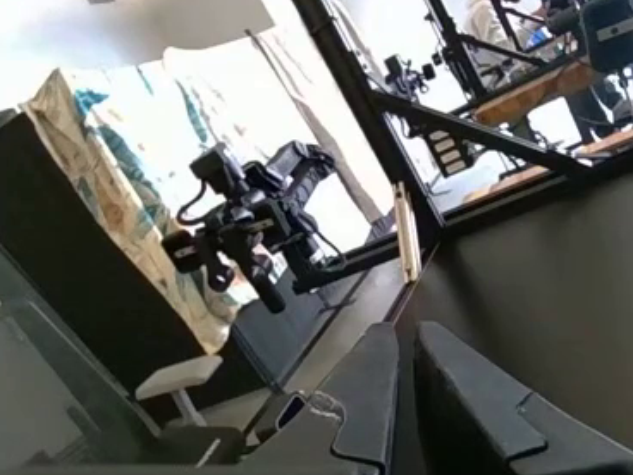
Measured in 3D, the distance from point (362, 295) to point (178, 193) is one hundred twenty-eight centimetres.
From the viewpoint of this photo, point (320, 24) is seventy-eight centimetres away.
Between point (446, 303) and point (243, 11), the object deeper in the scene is point (243, 11).
